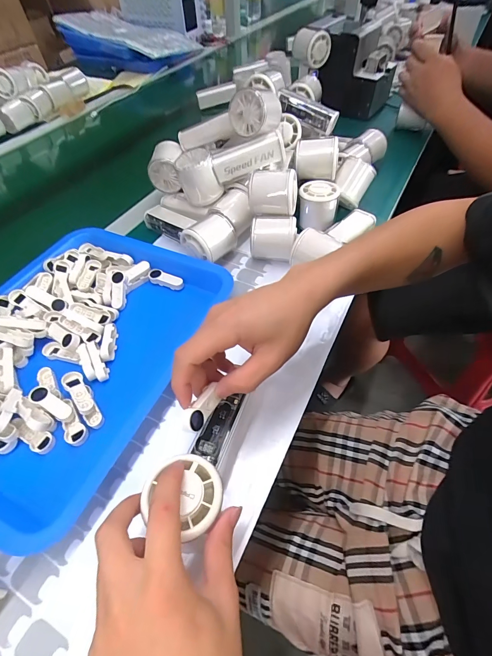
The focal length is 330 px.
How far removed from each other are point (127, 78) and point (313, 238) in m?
0.965

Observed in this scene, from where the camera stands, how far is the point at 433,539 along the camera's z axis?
36.1cm

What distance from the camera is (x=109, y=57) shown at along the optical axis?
980mm

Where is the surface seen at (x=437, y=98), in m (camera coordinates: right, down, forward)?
(0.371, -0.446, 0.635)

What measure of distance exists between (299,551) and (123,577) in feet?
1.044

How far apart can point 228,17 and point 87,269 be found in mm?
1369

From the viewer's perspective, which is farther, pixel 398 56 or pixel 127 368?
pixel 398 56

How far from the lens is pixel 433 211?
33.3cm

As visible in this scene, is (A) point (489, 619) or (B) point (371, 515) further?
(B) point (371, 515)

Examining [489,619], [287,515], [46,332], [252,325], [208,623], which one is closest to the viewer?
[208,623]

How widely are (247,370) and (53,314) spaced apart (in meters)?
0.275

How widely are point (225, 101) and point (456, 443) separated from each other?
2.866 feet

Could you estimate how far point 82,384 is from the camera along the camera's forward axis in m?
0.332

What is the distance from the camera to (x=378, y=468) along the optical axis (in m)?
0.445

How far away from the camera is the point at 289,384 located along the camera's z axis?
1.149ft

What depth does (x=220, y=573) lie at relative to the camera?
0.205 metres

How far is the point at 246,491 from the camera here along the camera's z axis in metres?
0.303

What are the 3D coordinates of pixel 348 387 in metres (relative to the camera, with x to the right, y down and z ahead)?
(0.355, 0.206, 1.131)

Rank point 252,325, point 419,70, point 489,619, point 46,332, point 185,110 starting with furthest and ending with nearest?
point 185,110, point 419,70, point 46,332, point 489,619, point 252,325

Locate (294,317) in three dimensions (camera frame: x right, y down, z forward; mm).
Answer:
(38, -8, 256)

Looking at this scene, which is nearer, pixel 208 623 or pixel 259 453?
pixel 208 623

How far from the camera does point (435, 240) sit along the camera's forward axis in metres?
0.319

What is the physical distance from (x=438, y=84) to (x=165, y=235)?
605mm
